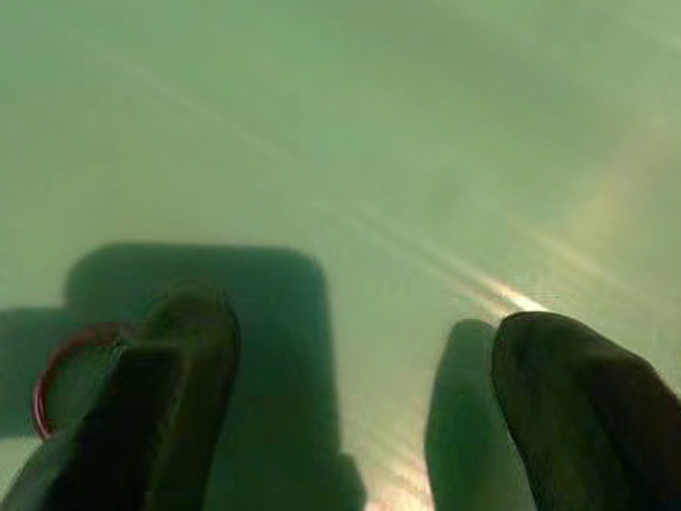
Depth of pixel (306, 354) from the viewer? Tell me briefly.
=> About 117 mm from the camera.
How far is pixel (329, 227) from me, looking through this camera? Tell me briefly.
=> Somewhere near 125 mm.
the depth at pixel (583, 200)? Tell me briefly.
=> 132 mm, roughly.
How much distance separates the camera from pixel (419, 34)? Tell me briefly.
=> Approximately 139 mm.
